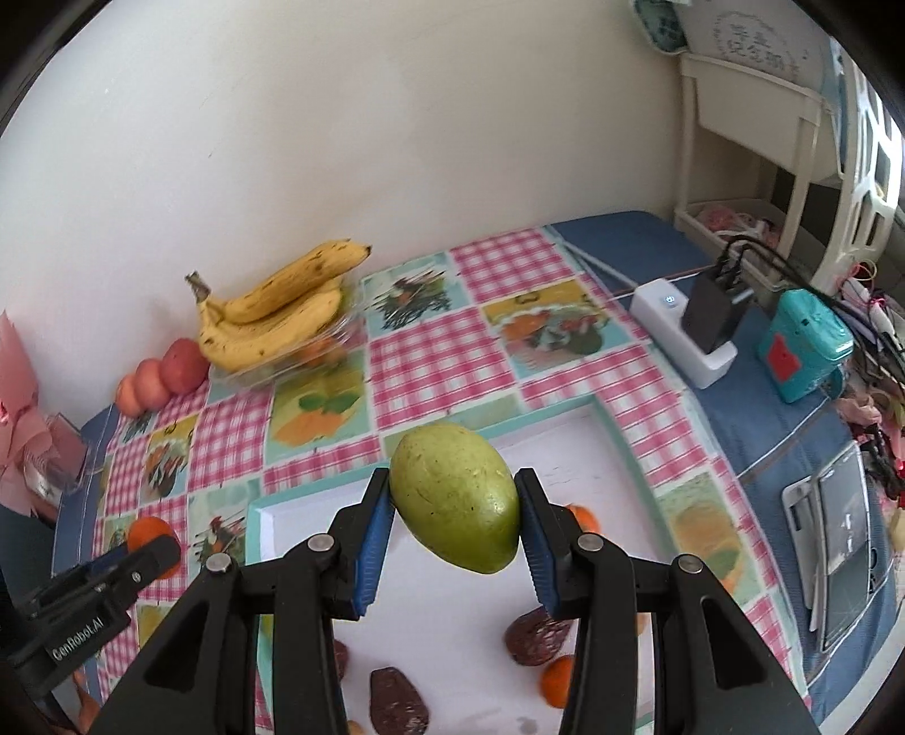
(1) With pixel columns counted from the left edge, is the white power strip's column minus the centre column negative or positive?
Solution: positive
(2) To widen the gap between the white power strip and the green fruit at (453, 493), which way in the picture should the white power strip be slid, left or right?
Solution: right
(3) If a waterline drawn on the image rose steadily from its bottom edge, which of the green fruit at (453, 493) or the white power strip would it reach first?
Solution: the green fruit
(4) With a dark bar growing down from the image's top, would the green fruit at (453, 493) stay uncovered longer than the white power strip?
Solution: yes
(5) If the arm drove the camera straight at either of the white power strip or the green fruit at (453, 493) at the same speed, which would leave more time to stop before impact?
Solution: the white power strip
